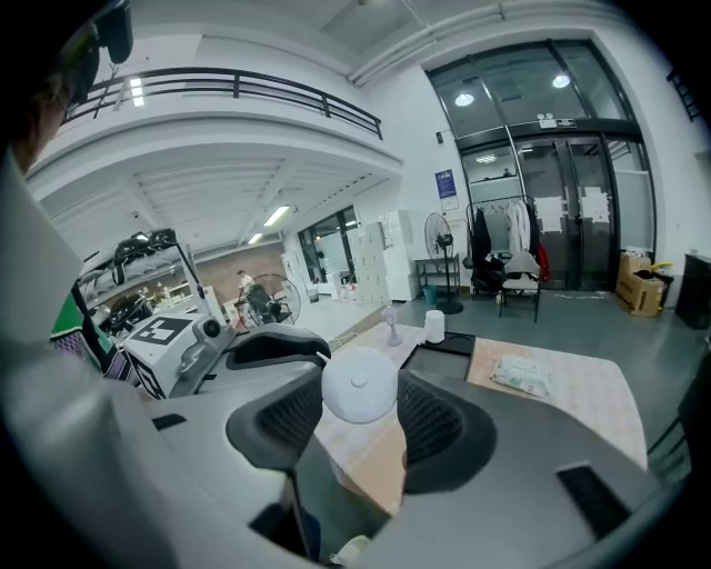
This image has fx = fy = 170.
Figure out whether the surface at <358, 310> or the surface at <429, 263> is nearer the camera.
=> the surface at <429, 263>
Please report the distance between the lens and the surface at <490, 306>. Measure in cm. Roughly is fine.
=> 216cm
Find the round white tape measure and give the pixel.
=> <358, 386>
